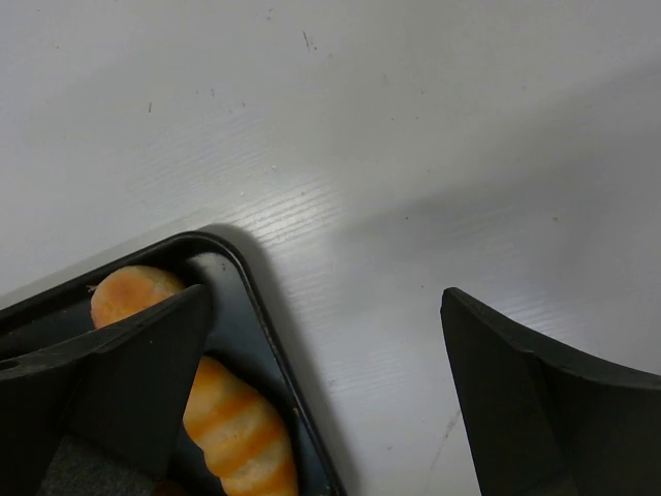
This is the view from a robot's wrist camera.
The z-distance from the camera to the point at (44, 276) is 0.303 m.
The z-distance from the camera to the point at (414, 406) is 0.277 m.
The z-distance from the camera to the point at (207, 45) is 0.263 m.
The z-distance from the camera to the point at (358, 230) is 0.265 m.
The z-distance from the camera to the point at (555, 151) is 0.242 m.
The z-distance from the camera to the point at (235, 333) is 0.285 m.
